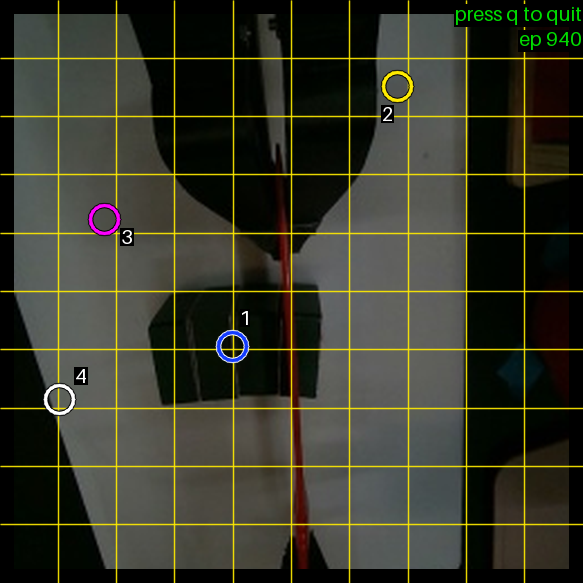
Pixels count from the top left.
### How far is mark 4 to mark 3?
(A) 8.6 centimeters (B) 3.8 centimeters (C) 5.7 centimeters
A

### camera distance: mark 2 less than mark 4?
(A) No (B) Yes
B

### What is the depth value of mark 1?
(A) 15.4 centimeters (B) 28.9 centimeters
A

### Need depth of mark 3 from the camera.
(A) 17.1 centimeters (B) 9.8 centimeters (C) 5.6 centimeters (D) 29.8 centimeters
A

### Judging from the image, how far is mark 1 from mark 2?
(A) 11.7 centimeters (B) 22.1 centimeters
A

